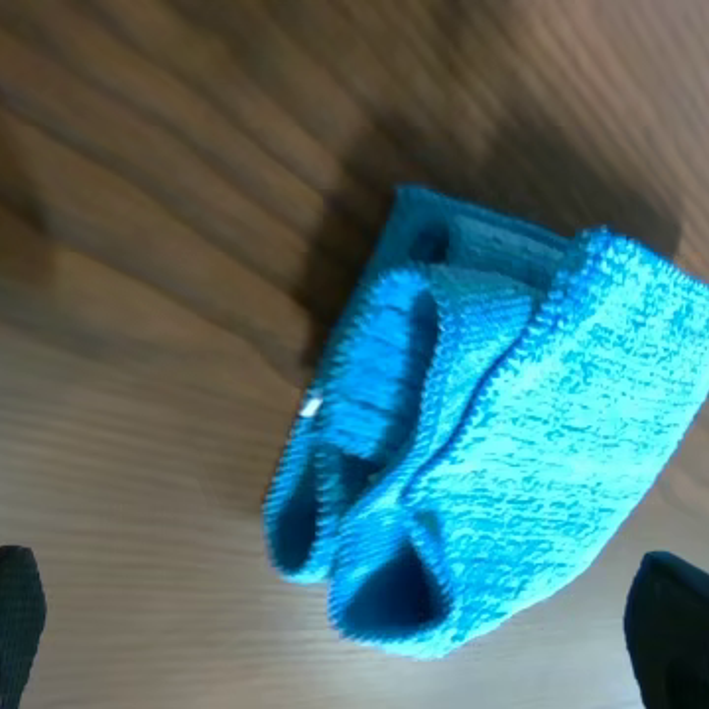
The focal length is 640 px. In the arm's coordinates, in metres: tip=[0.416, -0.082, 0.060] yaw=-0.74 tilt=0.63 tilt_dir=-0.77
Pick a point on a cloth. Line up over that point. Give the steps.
Cloth: at (526, 355)
Spot straight below the gripper: (139, 384)
Offset right in the image ≈ 0.073 m
Offset up in the image ≈ 0.007 m
Image right, in the arm's axes = (cos(yaw), sin(yaw)) = (cos(-0.74), sin(-0.74)) = (0.738, -0.674)
Image up, in the arm's axes = (-sin(yaw), cos(yaw)) = (0.674, 0.738)
Move = offset right · image right + offset up · image up = 0.073 · (0.738, -0.674) + 0.007 · (0.674, 0.738) = (0.059, -0.044) m
Target = tip + move = (0.416, -0.082) + (0.059, -0.044) = (0.475, -0.126) m
Length of the move = √(0.059² + (-0.044)²) = 0.074 m
Lined up before moving (within 0.02 m)? 0.074 ≥ 0.02, so no
